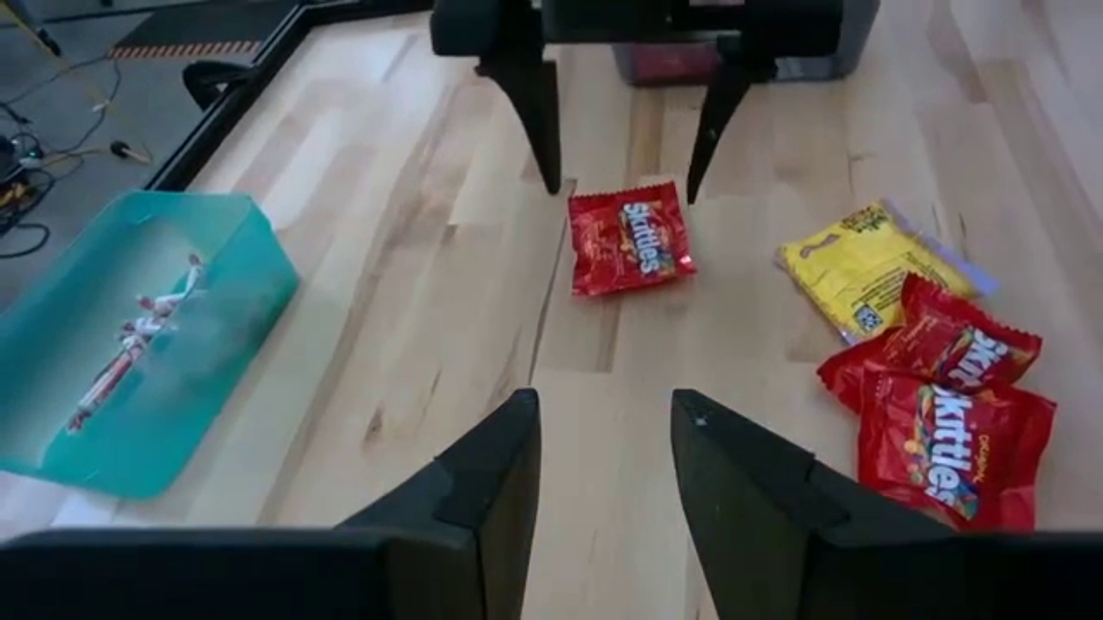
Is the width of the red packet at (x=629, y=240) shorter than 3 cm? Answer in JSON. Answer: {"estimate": false}
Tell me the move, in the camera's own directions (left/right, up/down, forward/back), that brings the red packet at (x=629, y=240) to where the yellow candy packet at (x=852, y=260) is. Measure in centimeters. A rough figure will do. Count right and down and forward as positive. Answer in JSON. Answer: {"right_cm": 11, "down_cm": 2, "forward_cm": -4}
